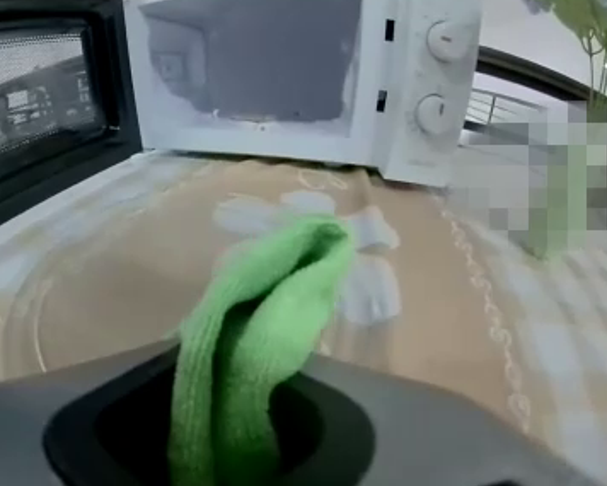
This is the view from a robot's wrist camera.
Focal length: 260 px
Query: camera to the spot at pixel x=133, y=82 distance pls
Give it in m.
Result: About 0.251 m
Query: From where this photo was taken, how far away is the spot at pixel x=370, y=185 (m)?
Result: About 0.315 m
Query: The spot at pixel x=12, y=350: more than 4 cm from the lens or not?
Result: Yes
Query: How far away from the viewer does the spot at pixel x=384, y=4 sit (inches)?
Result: About 8.5 in
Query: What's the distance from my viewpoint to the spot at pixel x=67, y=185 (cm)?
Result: About 19.9 cm
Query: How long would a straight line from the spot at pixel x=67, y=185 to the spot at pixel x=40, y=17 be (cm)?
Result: About 18.9 cm
